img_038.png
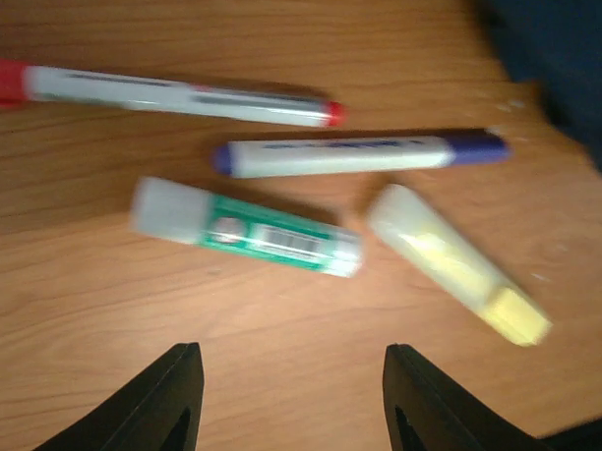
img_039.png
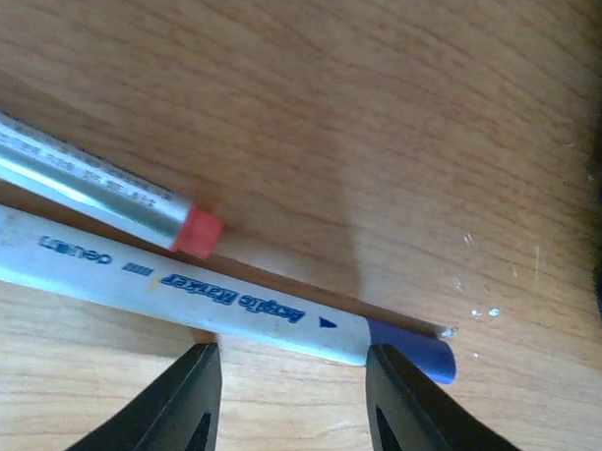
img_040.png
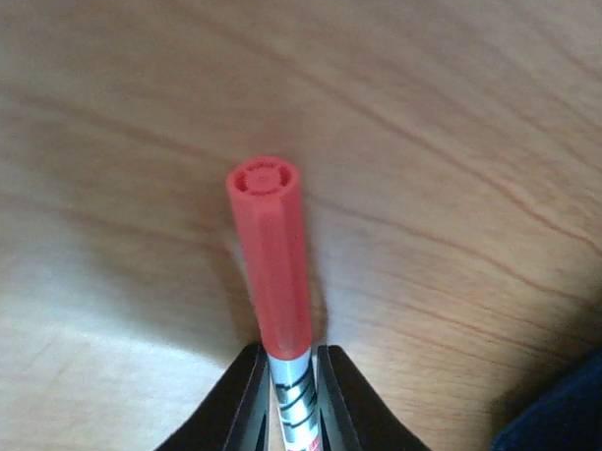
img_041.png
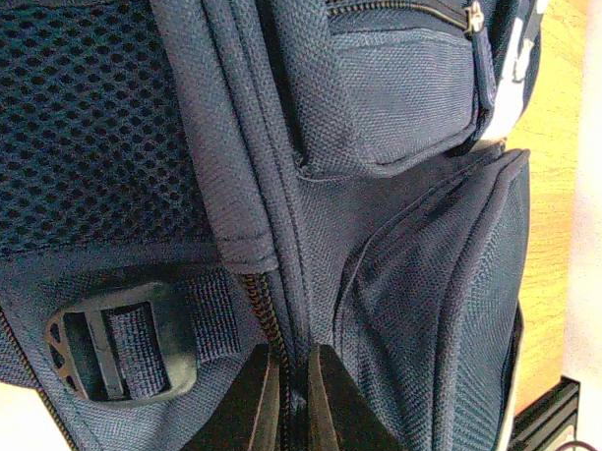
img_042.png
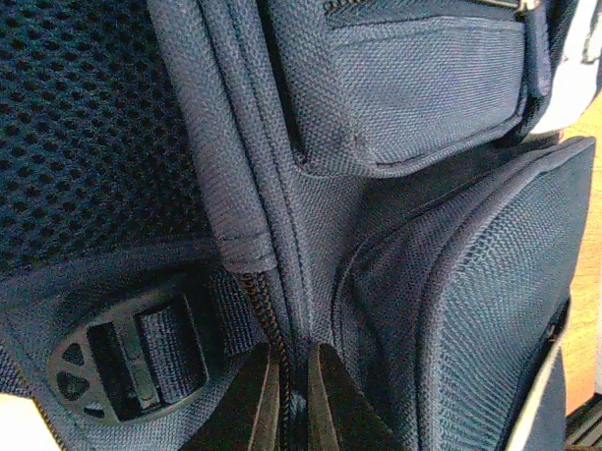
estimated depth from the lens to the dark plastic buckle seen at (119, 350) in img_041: 10cm
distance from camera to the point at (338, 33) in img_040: 6cm
